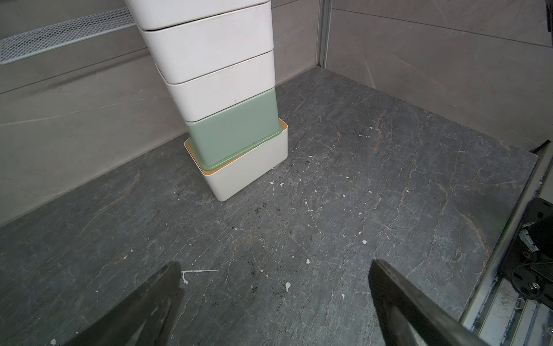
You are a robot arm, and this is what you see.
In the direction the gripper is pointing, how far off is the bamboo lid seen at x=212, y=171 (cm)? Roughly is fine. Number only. 27
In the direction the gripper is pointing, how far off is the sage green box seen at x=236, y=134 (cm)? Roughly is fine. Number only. 29
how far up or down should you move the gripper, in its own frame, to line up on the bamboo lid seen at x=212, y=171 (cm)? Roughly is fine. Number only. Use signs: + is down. 9
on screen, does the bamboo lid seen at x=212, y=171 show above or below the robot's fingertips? above
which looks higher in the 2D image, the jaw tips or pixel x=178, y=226 pixel x=178, y=226
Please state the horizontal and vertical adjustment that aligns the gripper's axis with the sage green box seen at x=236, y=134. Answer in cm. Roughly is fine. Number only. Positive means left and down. 8, 3
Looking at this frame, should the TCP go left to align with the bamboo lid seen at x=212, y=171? yes
